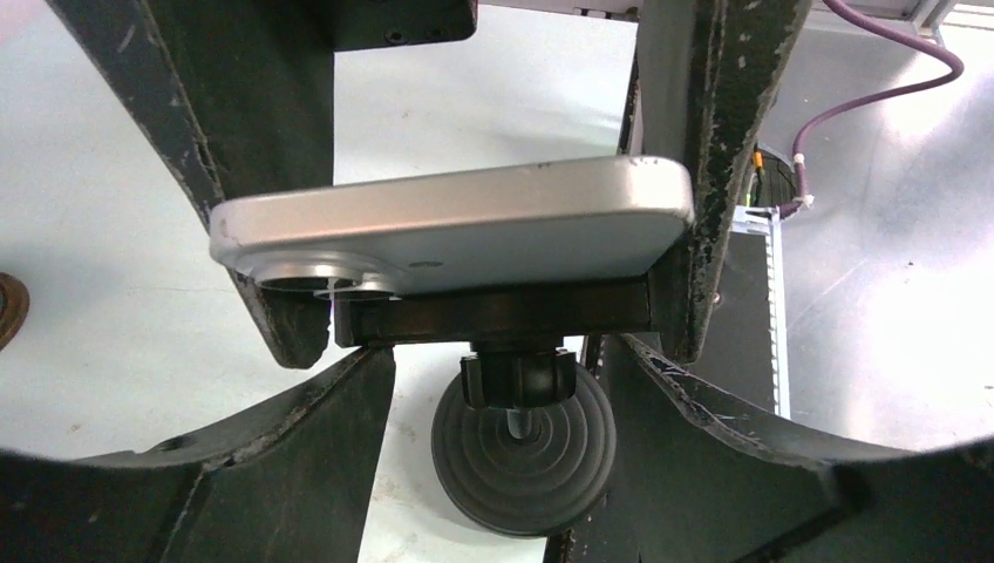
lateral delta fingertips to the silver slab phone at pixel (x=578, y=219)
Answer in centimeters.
1.3 right
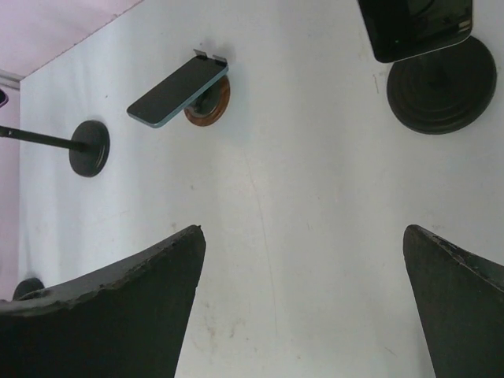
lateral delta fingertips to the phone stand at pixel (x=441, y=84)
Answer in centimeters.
14.9 right
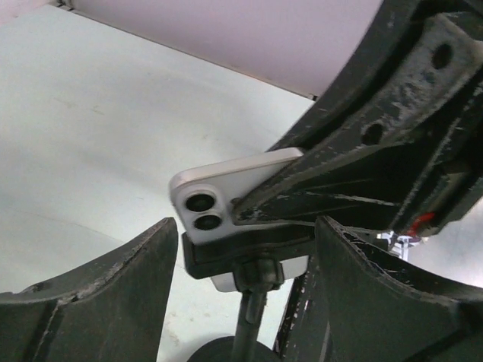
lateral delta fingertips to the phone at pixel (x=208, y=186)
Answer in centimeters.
1.5 left
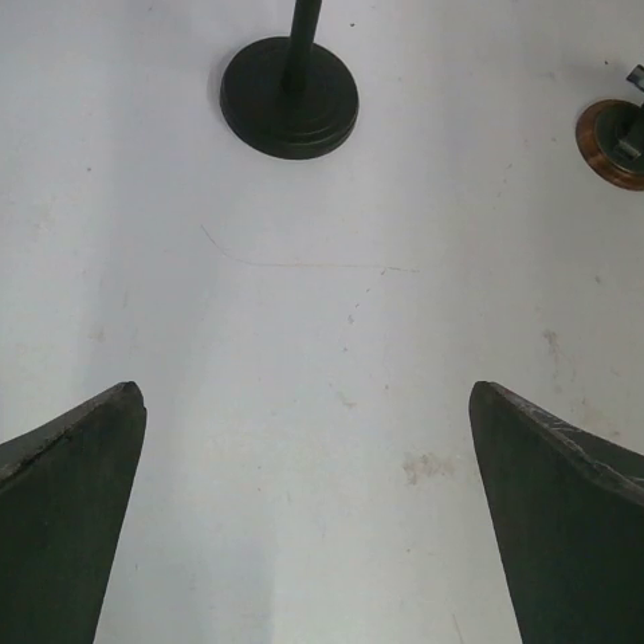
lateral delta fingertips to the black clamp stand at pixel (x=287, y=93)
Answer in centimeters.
1.4 left
